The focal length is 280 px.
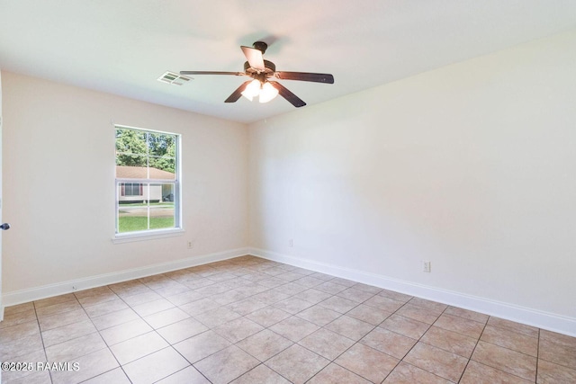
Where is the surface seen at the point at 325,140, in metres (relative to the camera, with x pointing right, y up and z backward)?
(0.56, 0.77, -4.13)

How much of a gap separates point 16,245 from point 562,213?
17.9 ft

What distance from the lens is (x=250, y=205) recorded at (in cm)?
542

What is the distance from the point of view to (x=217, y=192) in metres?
4.97

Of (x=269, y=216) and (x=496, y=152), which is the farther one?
(x=269, y=216)

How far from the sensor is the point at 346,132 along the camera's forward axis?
3861 mm

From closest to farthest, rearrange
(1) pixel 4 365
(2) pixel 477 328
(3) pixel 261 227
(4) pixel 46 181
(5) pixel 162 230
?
1. (1) pixel 4 365
2. (2) pixel 477 328
3. (4) pixel 46 181
4. (5) pixel 162 230
5. (3) pixel 261 227

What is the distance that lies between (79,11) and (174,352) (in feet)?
8.71

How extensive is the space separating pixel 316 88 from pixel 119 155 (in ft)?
9.45

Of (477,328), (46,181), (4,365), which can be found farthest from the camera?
(46,181)

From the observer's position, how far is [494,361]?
202cm

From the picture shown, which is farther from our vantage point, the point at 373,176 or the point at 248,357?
the point at 373,176

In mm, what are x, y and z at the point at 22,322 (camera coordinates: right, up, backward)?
(-2512, -1237, -2609)

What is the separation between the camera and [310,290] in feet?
11.3

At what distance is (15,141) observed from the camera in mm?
3057

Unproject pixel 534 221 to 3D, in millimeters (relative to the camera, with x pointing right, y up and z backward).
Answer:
(2254, -272, -2521)

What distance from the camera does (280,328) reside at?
8.25 ft

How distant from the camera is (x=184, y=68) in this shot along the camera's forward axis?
2967 millimetres

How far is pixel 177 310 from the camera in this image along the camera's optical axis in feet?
9.45

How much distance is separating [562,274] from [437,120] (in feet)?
5.92

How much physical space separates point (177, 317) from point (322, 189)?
2.53 m

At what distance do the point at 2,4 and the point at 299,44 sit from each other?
2175mm

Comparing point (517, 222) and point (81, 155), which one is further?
point (81, 155)
